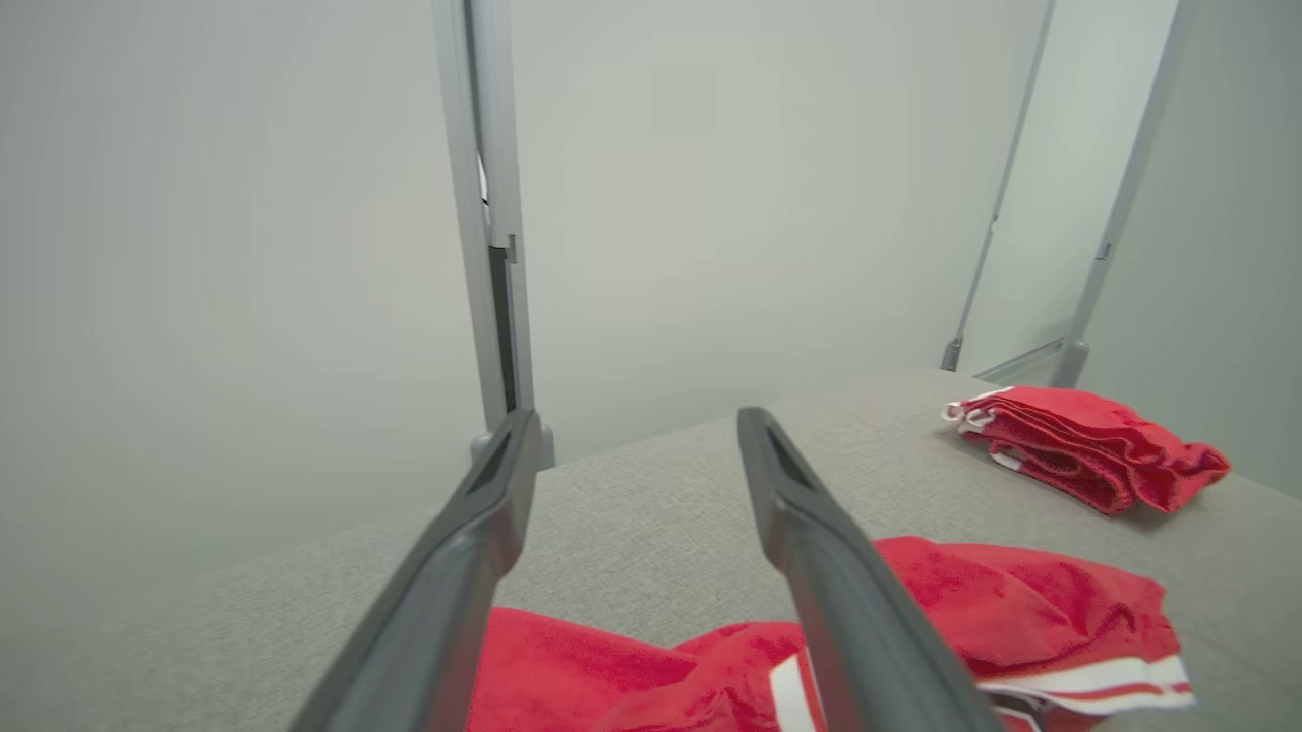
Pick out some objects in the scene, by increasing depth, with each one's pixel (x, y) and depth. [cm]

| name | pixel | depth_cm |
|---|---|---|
| red cloth garment | [1055, 643] | 17.7 |
| red cloth garment | [1100, 451] | 34.1 |

